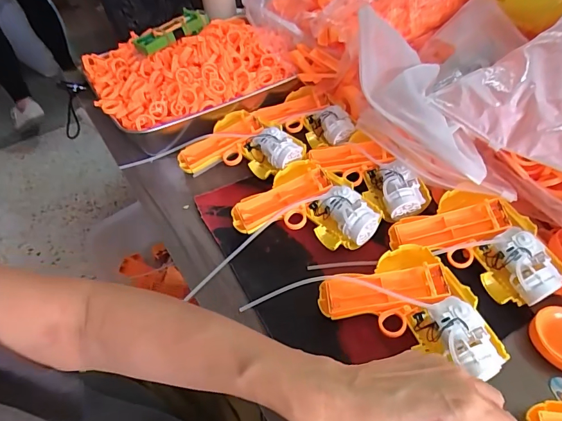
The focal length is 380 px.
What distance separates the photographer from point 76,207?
139.2 centimetres

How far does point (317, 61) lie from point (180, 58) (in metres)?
0.189

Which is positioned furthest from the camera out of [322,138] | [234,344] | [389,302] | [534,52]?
[322,138]

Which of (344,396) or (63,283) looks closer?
(344,396)

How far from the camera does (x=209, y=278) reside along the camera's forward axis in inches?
15.98

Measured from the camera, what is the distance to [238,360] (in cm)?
26.0

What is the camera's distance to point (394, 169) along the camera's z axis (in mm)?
429

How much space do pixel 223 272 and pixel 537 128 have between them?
347 millimetres

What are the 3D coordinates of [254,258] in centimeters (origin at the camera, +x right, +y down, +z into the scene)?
(-2.8, 5.2, 41.9)

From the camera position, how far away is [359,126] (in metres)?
0.473

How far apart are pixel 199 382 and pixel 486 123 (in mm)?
367

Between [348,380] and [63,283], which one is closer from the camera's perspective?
[348,380]

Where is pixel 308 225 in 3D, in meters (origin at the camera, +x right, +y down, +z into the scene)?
(0.031, 0.016, 0.417)

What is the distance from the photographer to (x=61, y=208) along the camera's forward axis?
4.550ft

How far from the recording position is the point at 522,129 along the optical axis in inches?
14.48

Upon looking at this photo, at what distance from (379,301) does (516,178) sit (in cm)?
19.8

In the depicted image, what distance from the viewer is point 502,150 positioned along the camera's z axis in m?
0.382

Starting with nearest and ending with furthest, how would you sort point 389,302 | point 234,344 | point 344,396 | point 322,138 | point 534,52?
1. point 344,396
2. point 234,344
3. point 389,302
4. point 534,52
5. point 322,138

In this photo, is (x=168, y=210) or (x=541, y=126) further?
(x=168, y=210)

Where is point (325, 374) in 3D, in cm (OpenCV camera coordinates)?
(3.0, 10.8, 25.1)

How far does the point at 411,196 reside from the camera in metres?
0.401

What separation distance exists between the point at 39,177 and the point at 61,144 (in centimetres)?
14.8

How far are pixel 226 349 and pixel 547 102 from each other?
0.376 metres
